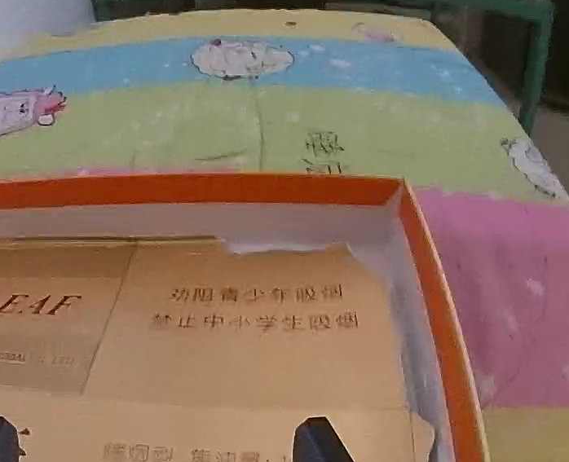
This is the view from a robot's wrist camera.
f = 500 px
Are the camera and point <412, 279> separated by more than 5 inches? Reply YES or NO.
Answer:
YES
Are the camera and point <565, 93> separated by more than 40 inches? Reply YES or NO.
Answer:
YES
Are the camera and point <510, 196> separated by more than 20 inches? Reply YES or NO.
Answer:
NO
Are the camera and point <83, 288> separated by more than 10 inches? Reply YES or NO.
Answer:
NO
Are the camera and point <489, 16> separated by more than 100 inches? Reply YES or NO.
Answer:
NO
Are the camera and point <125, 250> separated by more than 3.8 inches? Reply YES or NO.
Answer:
YES
